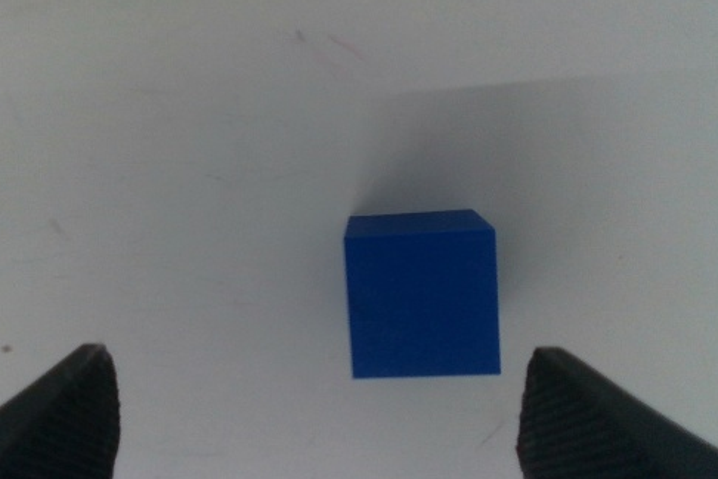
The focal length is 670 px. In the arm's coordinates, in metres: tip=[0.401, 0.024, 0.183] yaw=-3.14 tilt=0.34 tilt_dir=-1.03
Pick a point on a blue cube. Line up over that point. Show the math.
Blue cube: pixel (420, 255)
Where the gripper would land: (359, 290)
Gap right in the image ≈ 0.019 m
Gap up in the image ≈ 0.013 m
Image right, in the arm's axes = (cos(yaw), sin(yaw)) = (cos(-3.14), sin(-3.14)) = (-1.000, -0.002)
Image up, in the arm's axes = (-sin(yaw), cos(yaw)) = (0.002, -1.000)
Move = gap right · image right + gap up · image up = 0.019 · (-1.000, -0.002) + 0.013 · (0.002, -1.000) = (-0.019, -0.013) m
Target = tip + move = (0.401, 0.024) + (-0.019, -0.013) = (0.382, 0.011) m
Length of the move = √((-0.019)² + (-0.013)²) = 0.023 m
Already lined up (within 0.02 m)? 0.023 ≥ 0.02, so no
